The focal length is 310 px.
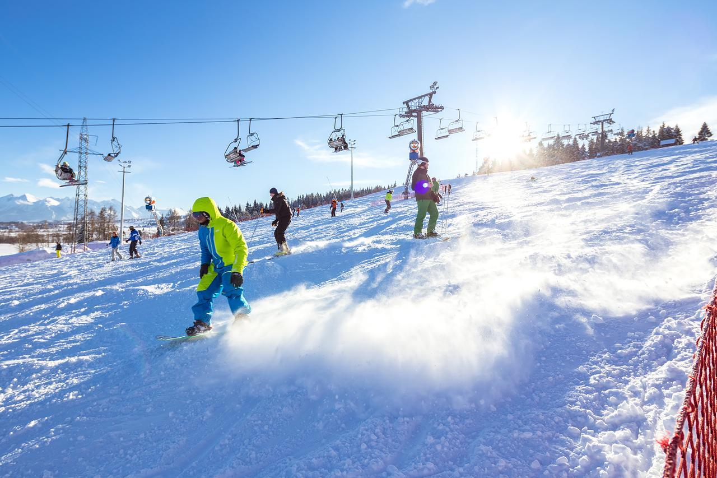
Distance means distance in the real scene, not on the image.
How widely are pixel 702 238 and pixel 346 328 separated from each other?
5.21m

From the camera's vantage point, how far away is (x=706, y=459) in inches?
70.7

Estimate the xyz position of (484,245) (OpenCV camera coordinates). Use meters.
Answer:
(2.65, 0.14, 6.56)

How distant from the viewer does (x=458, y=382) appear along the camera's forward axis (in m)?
2.52

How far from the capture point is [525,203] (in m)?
11.5

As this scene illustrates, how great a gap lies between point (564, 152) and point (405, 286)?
78.6 m

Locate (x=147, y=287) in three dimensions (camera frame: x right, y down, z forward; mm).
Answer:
(-4763, 1098, 7059)

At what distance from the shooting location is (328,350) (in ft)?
10.2

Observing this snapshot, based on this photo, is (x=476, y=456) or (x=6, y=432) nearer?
(x=476, y=456)

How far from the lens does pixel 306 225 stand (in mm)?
19203

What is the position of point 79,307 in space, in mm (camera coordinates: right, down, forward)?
(-5454, 1335, 6121)

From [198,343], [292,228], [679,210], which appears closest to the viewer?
[198,343]

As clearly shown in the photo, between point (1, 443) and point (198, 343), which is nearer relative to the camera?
point (1, 443)

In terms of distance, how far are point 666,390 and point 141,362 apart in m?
4.71

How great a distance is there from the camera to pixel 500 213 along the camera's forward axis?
33.5 ft

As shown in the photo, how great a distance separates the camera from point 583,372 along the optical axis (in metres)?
2.46

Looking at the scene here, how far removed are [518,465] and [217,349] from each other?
298 centimetres

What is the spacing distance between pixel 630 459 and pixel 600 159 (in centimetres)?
3211

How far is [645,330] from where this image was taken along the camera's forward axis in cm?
277

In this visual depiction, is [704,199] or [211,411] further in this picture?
[704,199]

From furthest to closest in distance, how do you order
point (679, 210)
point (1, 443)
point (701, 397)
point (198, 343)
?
1. point (679, 210)
2. point (198, 343)
3. point (1, 443)
4. point (701, 397)

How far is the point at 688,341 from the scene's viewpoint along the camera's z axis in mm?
2518

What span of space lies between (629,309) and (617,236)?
2697mm
